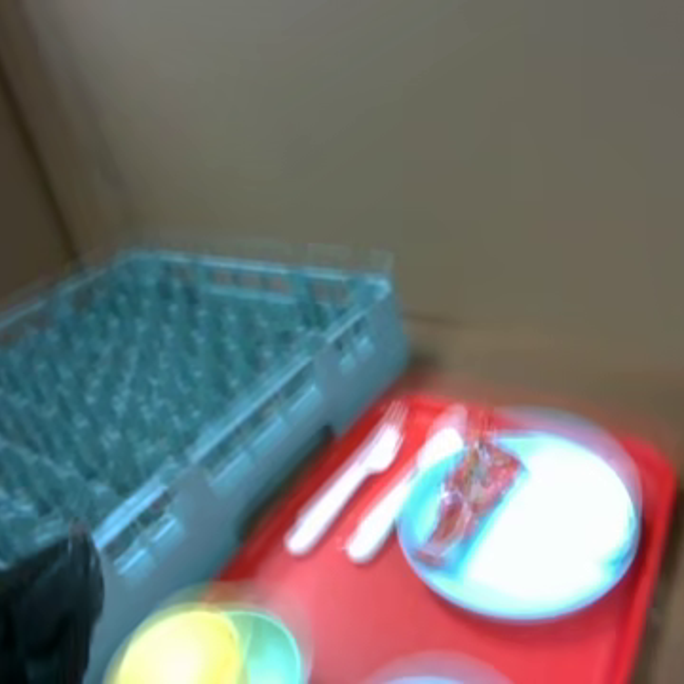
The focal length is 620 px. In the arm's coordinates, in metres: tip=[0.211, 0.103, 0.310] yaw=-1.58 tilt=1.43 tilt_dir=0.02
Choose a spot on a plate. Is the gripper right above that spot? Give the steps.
Plate: pixel (548, 553)
Spot straight below the gripper: below the picture
Offset right in the picture ≈ 0.063 m
Offset up in the picture ≈ 0.247 m
Picture right, in the arm's axes = (cos(yaw), sin(yaw)) = (cos(-1.58), sin(-1.58)) = (-0.009, -1.000)
Picture up, in the arm's axes = (-sin(yaw), cos(yaw)) = (1.000, -0.009)
Move = offset right × picture right + offset up × picture up = 0.063 × (-0.009, -1.000) + 0.247 × (1.000, -0.009) = (0.246, -0.065) m
Target = tip + move = (0.211, 0.103) + (0.246, -0.065) = (0.457, 0.038) m
Length of the move = √(0.246² + (-0.065)²) = 0.254 m
Lined up (within 0.02 m)? 0.254 ≥ 0.02, so no
